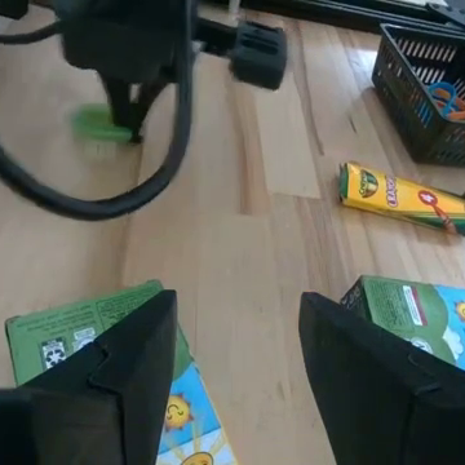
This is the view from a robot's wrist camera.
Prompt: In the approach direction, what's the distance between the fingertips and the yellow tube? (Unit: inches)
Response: around 8.0 inches

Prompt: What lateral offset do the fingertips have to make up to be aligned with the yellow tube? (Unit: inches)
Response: right: 5.3 inches

